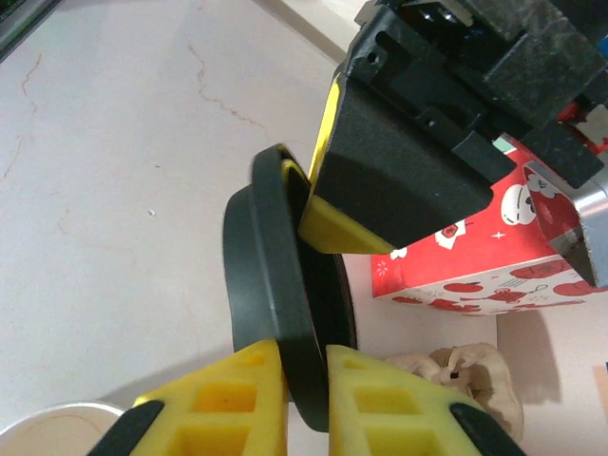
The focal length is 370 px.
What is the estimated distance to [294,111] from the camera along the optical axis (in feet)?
1.632

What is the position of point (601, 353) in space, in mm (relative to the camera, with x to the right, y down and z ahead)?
(398, 167, 492)

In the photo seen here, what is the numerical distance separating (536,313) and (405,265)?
1.026ft

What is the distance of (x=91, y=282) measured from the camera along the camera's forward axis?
0.990 ft

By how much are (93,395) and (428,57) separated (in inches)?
12.32

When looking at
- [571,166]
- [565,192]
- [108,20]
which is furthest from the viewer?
[108,20]

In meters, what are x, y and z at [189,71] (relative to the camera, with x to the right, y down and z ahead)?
(-0.129, -0.179, 0.424)

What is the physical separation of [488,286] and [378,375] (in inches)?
14.14

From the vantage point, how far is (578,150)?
0.095 m

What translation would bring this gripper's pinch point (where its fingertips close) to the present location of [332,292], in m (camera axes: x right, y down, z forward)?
(0.012, -0.005, 0.074)

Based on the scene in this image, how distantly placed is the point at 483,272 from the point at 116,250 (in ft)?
1.088

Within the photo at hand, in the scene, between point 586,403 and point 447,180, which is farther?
point 586,403

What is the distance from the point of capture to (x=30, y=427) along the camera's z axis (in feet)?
0.824

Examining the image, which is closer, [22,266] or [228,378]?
[228,378]

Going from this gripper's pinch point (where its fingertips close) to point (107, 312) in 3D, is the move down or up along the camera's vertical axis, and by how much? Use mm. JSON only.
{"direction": "down", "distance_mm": 35}

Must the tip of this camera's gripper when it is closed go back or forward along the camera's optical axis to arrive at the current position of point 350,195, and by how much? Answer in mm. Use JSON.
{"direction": "forward", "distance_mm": 25}

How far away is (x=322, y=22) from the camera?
0.608 metres

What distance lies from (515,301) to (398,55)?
0.412 metres

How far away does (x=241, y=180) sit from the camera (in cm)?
41.5

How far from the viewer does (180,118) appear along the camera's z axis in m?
0.398

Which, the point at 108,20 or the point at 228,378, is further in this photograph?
the point at 108,20

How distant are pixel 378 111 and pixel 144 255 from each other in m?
0.285

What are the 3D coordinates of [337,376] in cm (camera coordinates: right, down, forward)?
(0.7, 2.9, 7.3)

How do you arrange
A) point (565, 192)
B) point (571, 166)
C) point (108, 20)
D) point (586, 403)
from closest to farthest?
point (571, 166), point (565, 192), point (108, 20), point (586, 403)

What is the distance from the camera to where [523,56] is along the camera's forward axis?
78 millimetres

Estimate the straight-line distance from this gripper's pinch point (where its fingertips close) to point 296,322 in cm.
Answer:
1.4

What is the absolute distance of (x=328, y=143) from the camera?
111 mm
